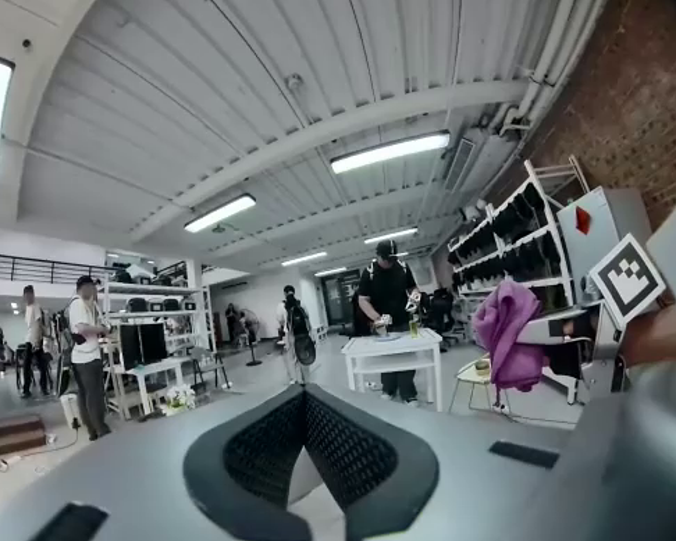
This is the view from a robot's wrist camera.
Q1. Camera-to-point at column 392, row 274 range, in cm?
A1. 221 centimeters

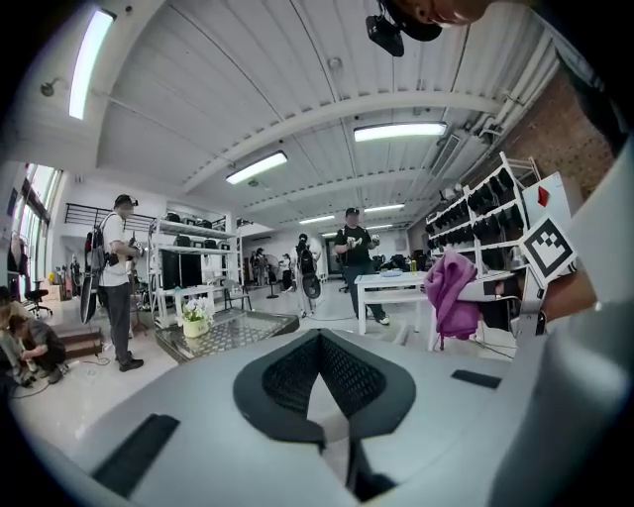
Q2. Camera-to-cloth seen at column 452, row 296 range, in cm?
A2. 19 centimeters

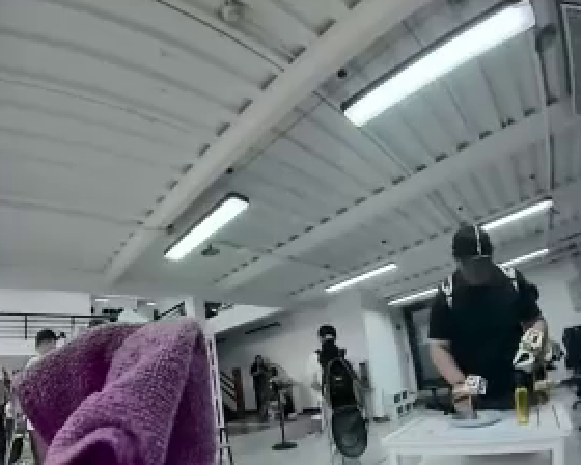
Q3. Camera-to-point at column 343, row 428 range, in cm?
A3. 263 centimeters

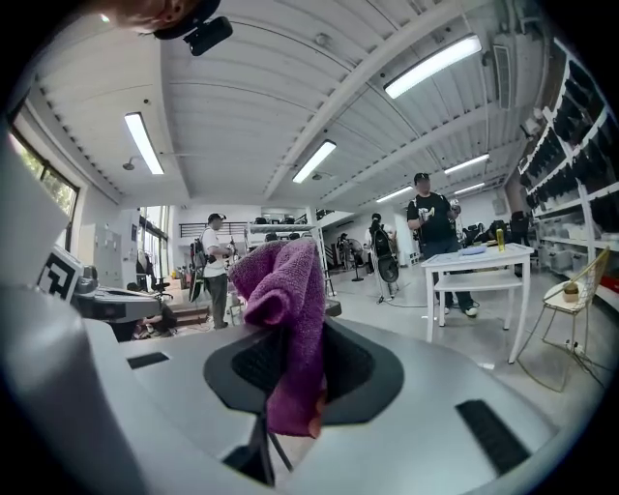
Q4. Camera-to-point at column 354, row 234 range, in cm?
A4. 556 centimeters

